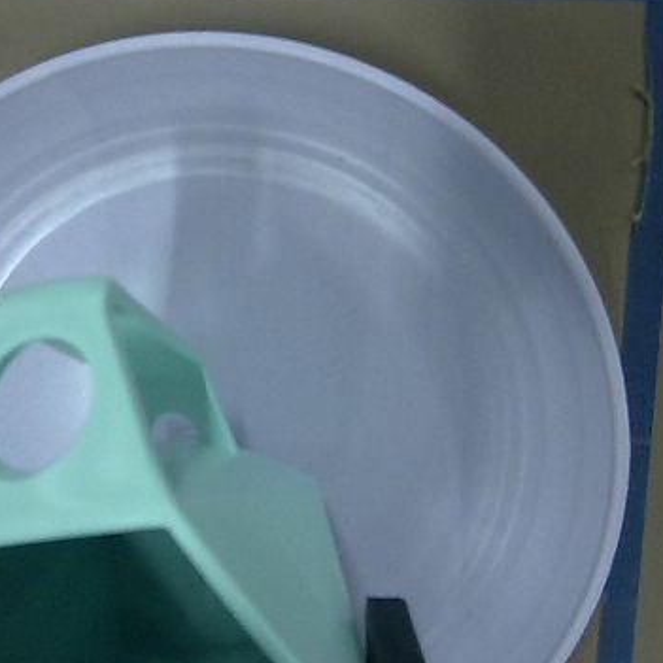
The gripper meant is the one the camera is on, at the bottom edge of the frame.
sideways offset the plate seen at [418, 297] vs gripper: 2.4 centimetres to the right.
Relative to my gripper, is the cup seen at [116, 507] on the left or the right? Left.
